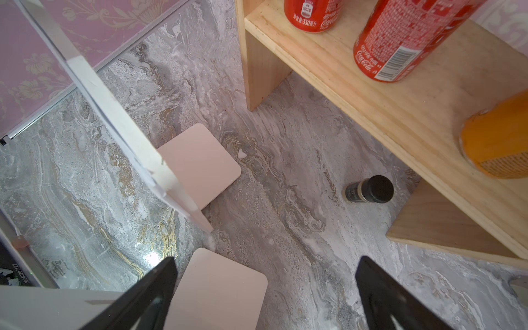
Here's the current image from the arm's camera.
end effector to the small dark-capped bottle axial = 0.182 meters
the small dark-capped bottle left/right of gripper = Right
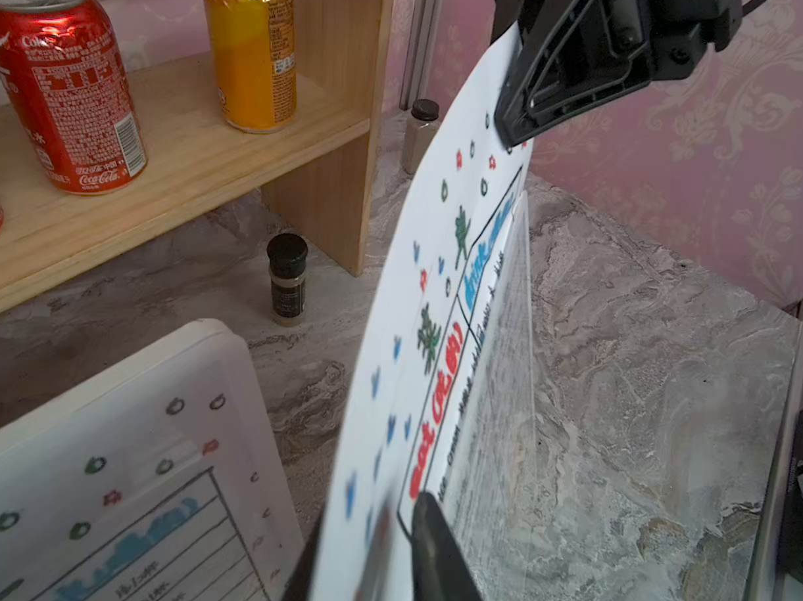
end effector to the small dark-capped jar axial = 0.342 meters
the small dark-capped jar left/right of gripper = Left
